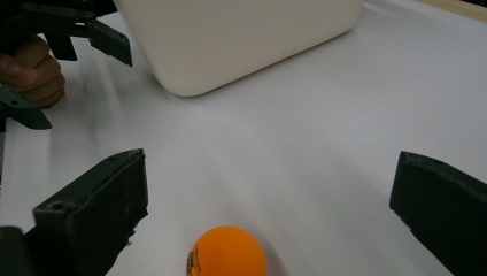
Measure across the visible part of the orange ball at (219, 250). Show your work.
Actual size ≈ 3.5 cm
Edge pixels: (191, 250), (262, 250)
Size in pixels = 262 − 191 = 71 px
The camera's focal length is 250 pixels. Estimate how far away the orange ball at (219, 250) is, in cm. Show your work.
Distance = focal length × actual size / size in pixels = 250 × 3.5 / 71 = 12.3 cm
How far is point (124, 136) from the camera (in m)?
0.222
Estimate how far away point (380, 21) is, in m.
0.312
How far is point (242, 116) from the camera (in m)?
0.223
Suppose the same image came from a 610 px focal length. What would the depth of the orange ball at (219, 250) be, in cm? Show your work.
Distance = focal length × actual size / size in pixels = 610 × 3.5 / 71 = 30.1 cm
